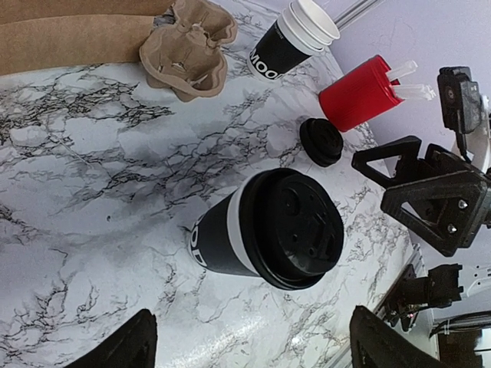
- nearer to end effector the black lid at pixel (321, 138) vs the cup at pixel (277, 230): the cup
